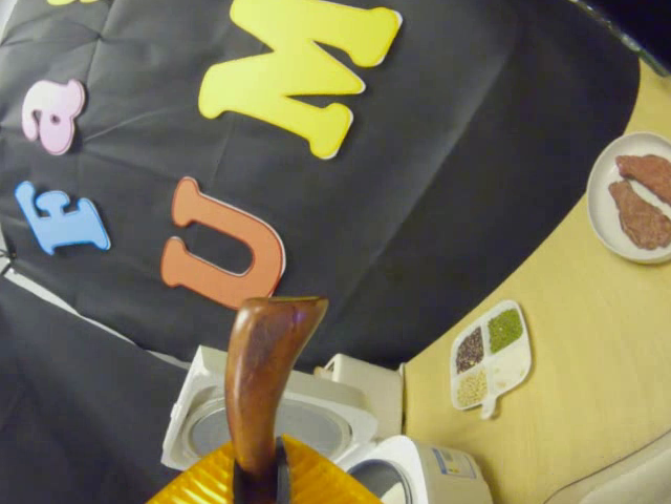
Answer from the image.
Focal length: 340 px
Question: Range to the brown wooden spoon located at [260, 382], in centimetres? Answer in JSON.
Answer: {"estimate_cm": 9.4}

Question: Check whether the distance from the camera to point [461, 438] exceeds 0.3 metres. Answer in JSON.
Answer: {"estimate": true}

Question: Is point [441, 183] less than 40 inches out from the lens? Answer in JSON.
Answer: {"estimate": true}

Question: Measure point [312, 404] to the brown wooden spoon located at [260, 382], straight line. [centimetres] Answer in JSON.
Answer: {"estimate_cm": 24.4}

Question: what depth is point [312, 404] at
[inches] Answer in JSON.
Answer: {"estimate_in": 12.0}

